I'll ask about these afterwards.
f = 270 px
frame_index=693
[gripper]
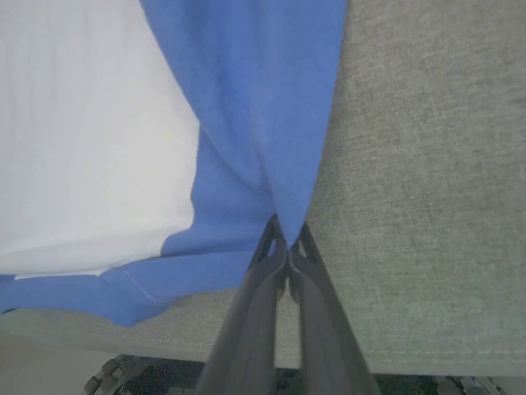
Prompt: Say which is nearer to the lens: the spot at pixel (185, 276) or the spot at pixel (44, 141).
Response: the spot at pixel (185, 276)

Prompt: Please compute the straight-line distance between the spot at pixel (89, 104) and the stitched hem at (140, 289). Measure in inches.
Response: about 4.8 inches

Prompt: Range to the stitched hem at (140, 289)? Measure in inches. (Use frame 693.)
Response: about 6.9 inches

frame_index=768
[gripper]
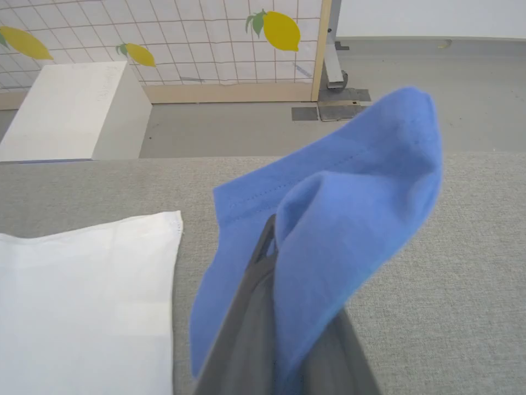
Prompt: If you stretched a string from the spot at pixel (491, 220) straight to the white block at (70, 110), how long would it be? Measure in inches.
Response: about 29.6 inches

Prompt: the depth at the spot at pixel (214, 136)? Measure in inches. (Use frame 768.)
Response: about 28.7 inches

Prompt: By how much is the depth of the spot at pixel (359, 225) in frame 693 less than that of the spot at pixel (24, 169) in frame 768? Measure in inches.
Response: 5.9 inches

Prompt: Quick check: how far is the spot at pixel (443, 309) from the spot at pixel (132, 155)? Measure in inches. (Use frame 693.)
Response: about 7.3 inches

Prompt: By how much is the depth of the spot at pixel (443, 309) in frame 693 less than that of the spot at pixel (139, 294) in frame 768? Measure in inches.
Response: 3.1 inches

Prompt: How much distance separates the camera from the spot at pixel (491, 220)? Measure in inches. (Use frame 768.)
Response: about 8.3 inches

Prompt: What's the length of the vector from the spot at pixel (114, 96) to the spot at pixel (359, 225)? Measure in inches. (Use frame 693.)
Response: about 6.3 inches

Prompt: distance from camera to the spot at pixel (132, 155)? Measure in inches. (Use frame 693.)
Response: about 6.7 inches

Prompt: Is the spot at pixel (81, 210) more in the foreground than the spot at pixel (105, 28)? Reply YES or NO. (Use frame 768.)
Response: YES

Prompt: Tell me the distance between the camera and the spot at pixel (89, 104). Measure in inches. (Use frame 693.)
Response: about 6.9 inches

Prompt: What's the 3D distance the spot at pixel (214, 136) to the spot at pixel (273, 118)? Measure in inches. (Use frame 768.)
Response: about 6.5 inches

